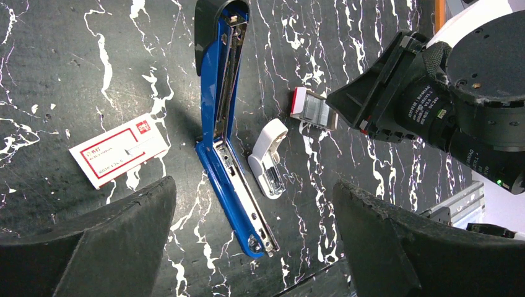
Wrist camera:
Projected onto the approach axis, the distance from the fingertips to the sleeve near (438, 60) comes to 4 inches.
The straight-line distance between the gripper tips and the opened stapler near (219, 124) is 4 inches.
To be in line with the sleeve near (438, 60), the fingertips should slide 6 inches to the right.
